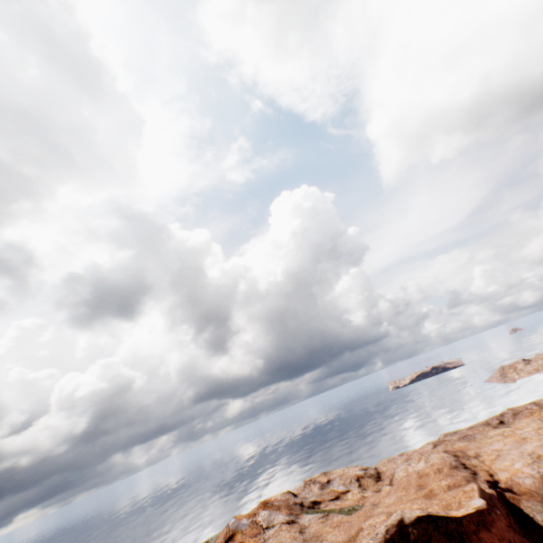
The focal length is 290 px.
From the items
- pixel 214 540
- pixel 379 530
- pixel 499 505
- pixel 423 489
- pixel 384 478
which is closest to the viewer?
pixel 379 530

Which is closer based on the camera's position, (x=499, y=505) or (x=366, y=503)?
(x=499, y=505)

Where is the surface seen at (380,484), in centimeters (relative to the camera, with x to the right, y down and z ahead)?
(1365, 2672, 3528)

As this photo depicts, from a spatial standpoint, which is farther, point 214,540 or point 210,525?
point 210,525

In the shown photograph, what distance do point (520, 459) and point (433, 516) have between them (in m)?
23.9

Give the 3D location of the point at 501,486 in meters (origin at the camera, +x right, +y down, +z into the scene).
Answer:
(21.54, 20.23, 26.20)

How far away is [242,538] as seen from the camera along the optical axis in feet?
69.5

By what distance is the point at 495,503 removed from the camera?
2079cm

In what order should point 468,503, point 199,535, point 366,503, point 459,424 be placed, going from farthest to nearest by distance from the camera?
point 459,424, point 199,535, point 366,503, point 468,503

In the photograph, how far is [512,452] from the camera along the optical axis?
3258cm

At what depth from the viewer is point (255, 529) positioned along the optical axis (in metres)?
21.5

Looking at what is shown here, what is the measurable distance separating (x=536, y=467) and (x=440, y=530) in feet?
75.4

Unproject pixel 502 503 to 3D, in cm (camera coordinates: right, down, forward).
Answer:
(1910, 1920, 2311)

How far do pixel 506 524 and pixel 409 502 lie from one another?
8.55m

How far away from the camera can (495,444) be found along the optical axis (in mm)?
35831

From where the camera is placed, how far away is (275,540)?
1944 cm

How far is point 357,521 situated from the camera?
2144 centimetres

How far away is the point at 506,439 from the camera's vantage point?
36615 mm

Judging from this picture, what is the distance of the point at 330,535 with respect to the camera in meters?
19.6

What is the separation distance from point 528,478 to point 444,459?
7.80 m

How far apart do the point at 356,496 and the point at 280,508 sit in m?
10.2

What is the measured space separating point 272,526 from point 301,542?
3.39m

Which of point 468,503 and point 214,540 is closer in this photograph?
point 468,503
